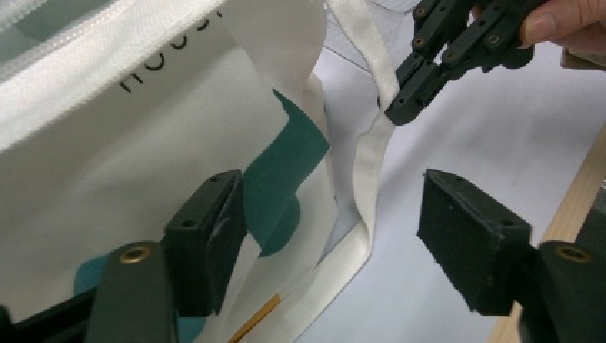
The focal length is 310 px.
Q: Find the distance between the spot at [67, 239] and the camera.
A: 10.5 cm.
Q: Distance from the spot at [343, 63] to the spot at [203, 167]?
A: 29.6 cm.
Q: Camera-to-spot at [600, 142] range?
A: 31.2 cm.
Q: Find the depth of the spot at [203, 167].
A: 10.4 cm.
